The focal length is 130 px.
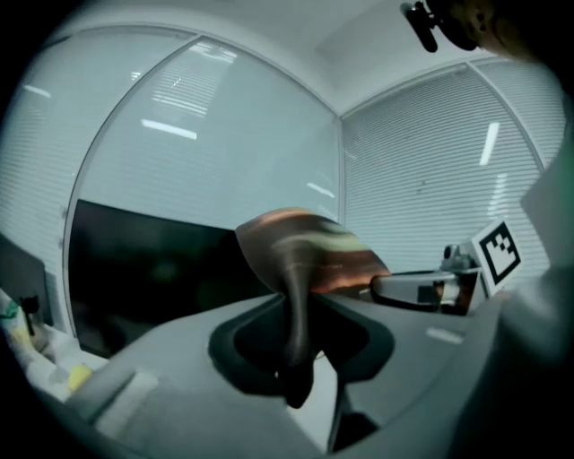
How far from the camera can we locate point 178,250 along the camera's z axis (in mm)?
236

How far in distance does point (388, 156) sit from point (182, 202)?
3.422ft

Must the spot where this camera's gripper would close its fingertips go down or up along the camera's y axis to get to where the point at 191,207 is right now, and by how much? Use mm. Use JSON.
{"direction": "up", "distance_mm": 125}

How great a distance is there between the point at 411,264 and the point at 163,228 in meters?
0.905

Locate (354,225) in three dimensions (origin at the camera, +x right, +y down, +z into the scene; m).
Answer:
(0.398, -0.020, 0.792)

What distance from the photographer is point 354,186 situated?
32.49 inches

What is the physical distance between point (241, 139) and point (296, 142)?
324mm

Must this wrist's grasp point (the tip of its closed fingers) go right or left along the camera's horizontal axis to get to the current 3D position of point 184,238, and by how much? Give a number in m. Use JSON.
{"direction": "left", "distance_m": 0.233}

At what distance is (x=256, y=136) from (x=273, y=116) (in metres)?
0.195

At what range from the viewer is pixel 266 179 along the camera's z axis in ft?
1.887

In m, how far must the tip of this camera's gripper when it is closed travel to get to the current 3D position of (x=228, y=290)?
0.256

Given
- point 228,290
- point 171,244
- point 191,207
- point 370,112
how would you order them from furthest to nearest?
point 370,112 > point 191,207 > point 228,290 > point 171,244

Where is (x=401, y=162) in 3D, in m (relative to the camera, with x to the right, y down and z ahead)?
(0.620, -0.370, 0.587)

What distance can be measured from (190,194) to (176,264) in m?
0.273

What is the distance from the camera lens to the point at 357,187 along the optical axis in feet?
2.649

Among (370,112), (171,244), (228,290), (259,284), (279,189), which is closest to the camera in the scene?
(171,244)

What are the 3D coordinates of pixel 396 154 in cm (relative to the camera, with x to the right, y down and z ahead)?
(61.8, -43.1, 60.8)

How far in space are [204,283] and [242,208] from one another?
31.9 cm

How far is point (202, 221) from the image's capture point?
41.8 cm

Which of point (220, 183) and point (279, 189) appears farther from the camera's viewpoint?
point (279, 189)

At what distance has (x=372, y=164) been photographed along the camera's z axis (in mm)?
732

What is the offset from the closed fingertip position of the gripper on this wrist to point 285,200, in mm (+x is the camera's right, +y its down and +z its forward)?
(-30, -188, 522)

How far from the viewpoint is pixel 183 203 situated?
0.381 meters

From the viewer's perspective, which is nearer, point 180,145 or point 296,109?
point 180,145

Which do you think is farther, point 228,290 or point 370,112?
point 370,112

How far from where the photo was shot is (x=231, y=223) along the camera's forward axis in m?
0.481

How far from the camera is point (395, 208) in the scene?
0.606m
